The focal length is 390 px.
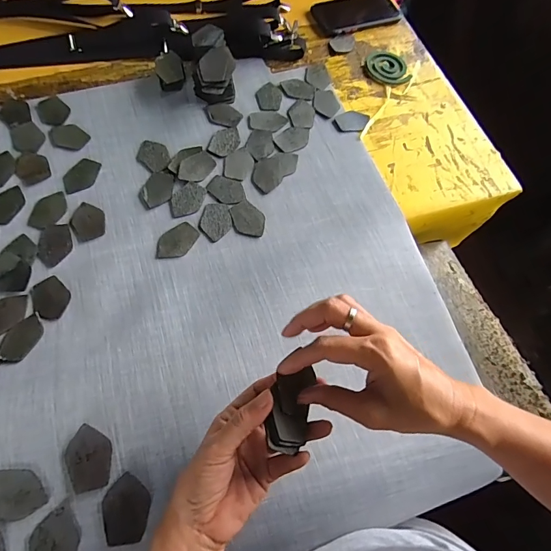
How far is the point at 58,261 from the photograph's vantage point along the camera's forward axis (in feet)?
1.509

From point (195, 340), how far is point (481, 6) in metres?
1.470

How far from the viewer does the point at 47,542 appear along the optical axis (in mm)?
330

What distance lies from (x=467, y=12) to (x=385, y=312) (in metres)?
1.355

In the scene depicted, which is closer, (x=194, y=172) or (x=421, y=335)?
(x=421, y=335)

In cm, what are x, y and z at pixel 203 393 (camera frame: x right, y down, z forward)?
(-7.1, 11.6, 38.8)

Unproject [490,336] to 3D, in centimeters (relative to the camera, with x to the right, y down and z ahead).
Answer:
(26.4, 7.4, 48.6)

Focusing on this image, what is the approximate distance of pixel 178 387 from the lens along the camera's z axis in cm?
38.6

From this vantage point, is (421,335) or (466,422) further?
(421,335)

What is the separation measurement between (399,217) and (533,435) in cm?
30.6

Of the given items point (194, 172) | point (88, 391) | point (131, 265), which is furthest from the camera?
point (194, 172)

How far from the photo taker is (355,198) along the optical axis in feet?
1.742

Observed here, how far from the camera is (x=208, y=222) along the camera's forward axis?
19.48 inches

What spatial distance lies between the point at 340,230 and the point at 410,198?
11.9 cm

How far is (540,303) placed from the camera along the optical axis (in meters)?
1.390

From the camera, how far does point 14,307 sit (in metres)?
0.435

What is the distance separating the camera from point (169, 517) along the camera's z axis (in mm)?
300

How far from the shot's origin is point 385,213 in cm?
52.1

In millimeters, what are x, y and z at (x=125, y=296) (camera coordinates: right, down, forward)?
(-170, 24, 440)

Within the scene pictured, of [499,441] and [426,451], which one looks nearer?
[499,441]

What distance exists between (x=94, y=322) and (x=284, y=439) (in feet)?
0.811

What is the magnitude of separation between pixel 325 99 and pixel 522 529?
0.619m

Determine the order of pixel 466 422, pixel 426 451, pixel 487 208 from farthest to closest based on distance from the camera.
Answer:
pixel 487 208
pixel 426 451
pixel 466 422
